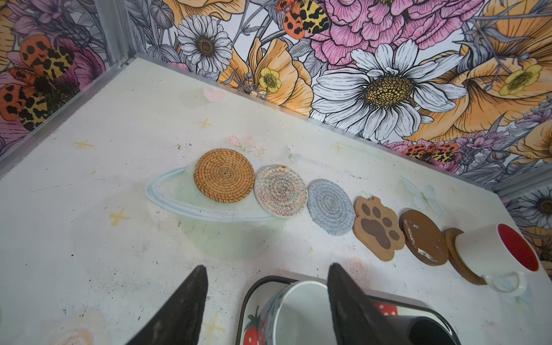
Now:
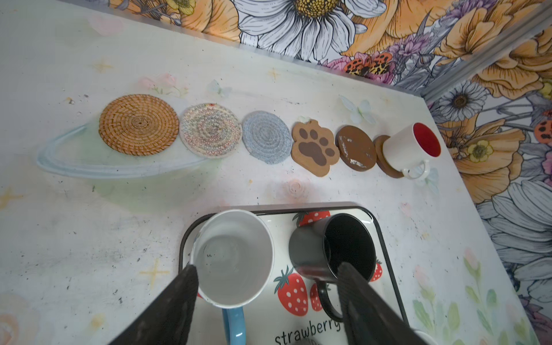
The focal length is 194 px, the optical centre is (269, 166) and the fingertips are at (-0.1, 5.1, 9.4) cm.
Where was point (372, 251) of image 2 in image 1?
out of view
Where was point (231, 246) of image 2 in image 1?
[289, 319]
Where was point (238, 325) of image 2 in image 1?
out of view
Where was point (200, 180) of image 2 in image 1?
[265, 237]
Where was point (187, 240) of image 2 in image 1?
[249, 300]
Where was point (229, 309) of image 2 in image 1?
out of view
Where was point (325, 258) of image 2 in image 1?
out of view
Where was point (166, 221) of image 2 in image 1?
[231, 272]
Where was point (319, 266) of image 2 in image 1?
out of view
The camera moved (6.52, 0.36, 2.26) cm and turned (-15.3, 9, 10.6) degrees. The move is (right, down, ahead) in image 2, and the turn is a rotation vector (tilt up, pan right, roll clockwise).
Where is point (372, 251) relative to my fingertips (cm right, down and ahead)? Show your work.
Same point in image 1: out of view, so can't triangulate
Estimated depth ≈ 25.5 cm
Right of the camera ≈ 13.6 cm
Down from the camera ≈ 10.5 cm
Offset = (right, down, depth) - fingertips = (13.6, 10.5, 25.5) - (-0.1, 5.1, 9.4) = (13.7, 5.4, 16.1) cm
If I closed now, would that point be between the fingertips? no
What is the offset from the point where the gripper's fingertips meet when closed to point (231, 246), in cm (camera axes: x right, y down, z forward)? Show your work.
Same point in image 1: (289, 319)
Lens distortion: small
With the camera's turn undone = (289, 319) rotated by (15.3, -9, -10.6) degrees = (277, 245)
Disparity in x = 277 - 231 = 46 px
Pixels from centre = 277 - 269 = 8 px
Depth = (focal length * move right - pixels from centre * move ahead) / disparity = (194 * 6.52 - 8 * 2.26) / 46 = (1264.88 - 18.08) / 46 = 1246.8 / 46 = 27.1 cm
Right of the camera ≈ -5.3 cm
Down from the camera ≈ 10.5 cm
Offset = (right, down, depth) - fingertips = (-5.3, 10.5, 27.1) - (-0.1, 5.1, 9.4) = (-5.2, 5.4, 17.7) cm
If I closed now, would that point be between the fingertips? no
